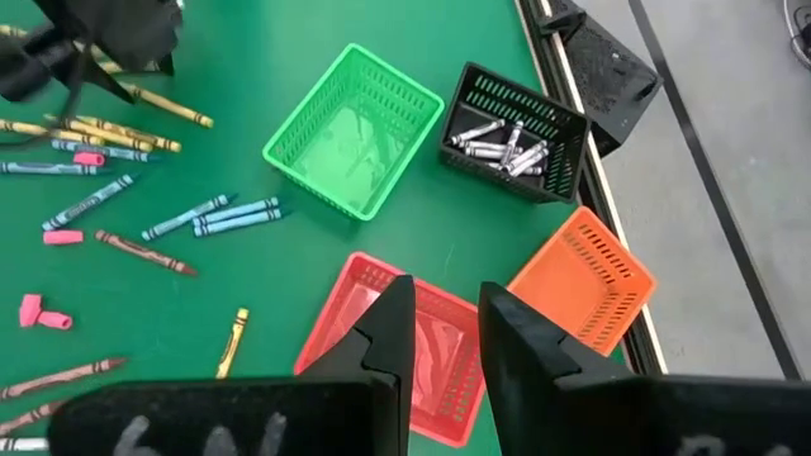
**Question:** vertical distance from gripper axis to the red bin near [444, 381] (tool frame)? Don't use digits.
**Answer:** Down: two hundred nine millimetres.

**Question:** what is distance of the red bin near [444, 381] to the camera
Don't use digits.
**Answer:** Three hundred seventy-nine millimetres.

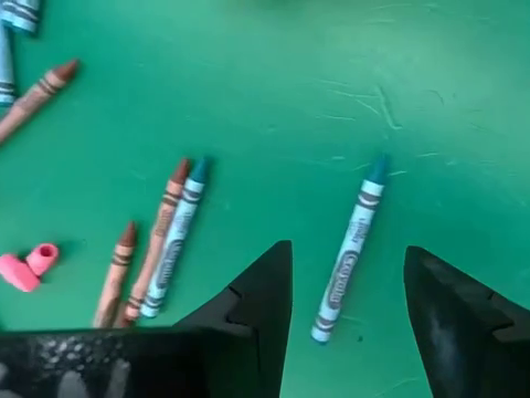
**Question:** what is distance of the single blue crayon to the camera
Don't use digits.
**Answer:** One hundred fifty-three millimetres.

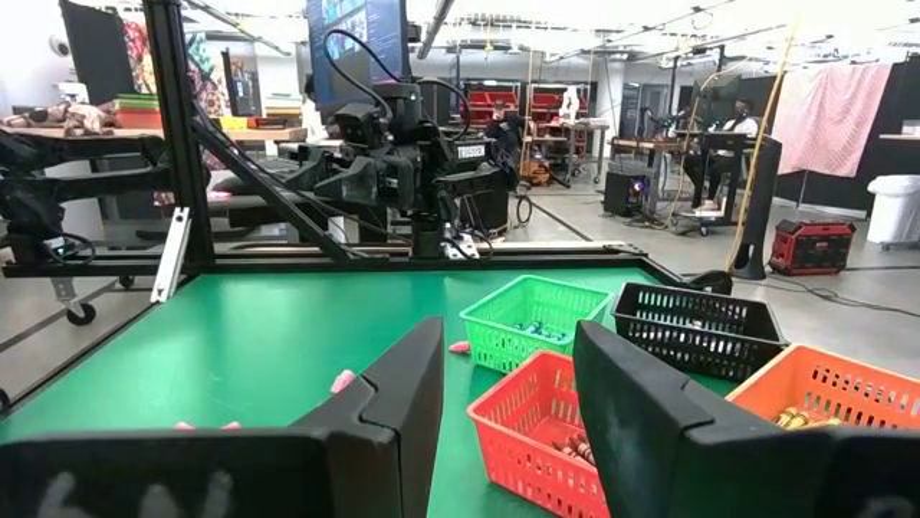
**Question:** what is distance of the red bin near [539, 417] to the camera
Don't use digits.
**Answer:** Four hundred thirty millimetres.

